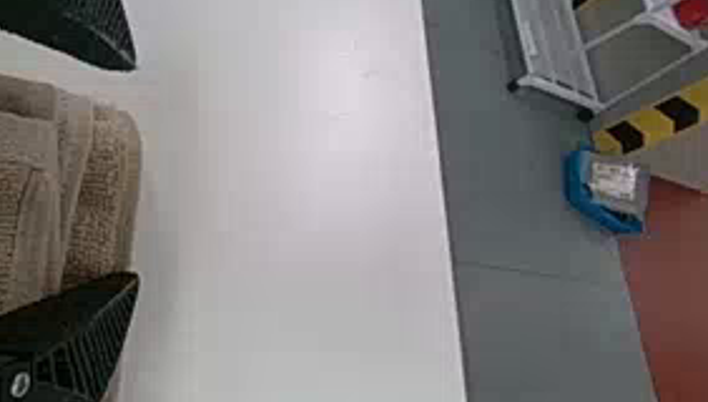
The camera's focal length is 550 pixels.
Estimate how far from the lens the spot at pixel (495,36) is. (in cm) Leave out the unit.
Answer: 195.6
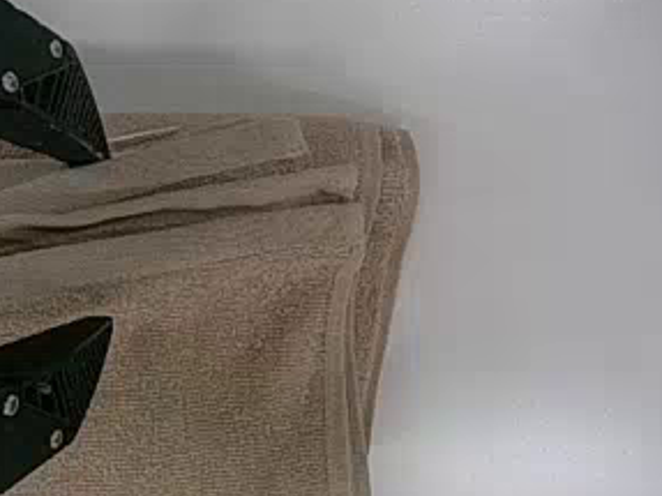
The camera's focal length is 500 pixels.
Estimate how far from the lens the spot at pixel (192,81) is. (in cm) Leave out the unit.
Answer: 21.9
